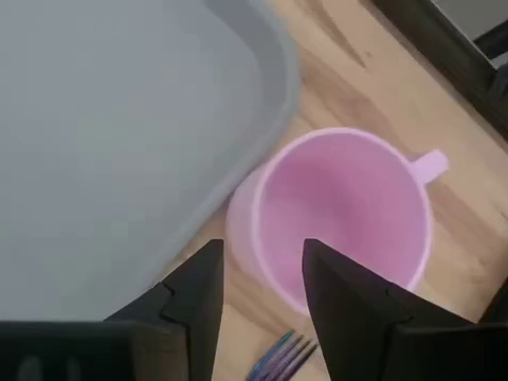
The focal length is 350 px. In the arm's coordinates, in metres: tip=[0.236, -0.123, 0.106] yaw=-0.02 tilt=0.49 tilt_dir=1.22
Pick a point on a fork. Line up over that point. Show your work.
Fork: at (277, 365)
Going straight down, the gripper lands at: (216, 238)
Offset right in the picture ≈ 0.042 m
Offset up in the picture ≈ -0.084 m
Picture right, in the arm's axes = (cos(yaw), sin(yaw)) = (cos(-0.02), sin(-0.02)) = (1.000, -0.020)
Picture up, in the arm's axes = (-sin(yaw), cos(yaw)) = (0.020, 1.000)
Move = offset right · picture right + offset up · picture up = 0.042 · (1.000, -0.020) + (-0.084) · (0.020, 1.000) = (0.040, -0.085) m
Target = tip + move = (0.236, -0.123) + (0.040, -0.085) = (0.276, -0.208) m
Length of the move = √(0.040² + (-0.085)²) = 0.094 m
Lined up before the move (within 0.02 m)? 0.094 ≥ 0.02, so no
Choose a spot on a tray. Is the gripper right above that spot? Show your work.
Tray: at (92, 111)
Going straight down, the gripper lands at: (216, 238)
Offset right in the picture ≈ -0.082 m
Offset up in the picture ≈ 0.082 m
Picture right, in the arm's axes = (cos(yaw), sin(yaw)) = (cos(-0.02), sin(-0.02)) = (1.000, -0.020)
Picture up, in the arm's axes = (-sin(yaw), cos(yaw)) = (0.020, 1.000)
Move = offset right · picture right + offset up · picture up = -0.082 · (1.000, -0.020) + 0.082 · (0.020, 1.000) = (-0.080, 0.084) m
Target = tip + move = (0.236, -0.123) + (-0.080, 0.084) = (0.156, -0.039) m
Length of the move = √((-0.080)² + 0.084²) = 0.116 m
Lined up (within 0.02 m)? 0.116 ≥ 0.02, so no
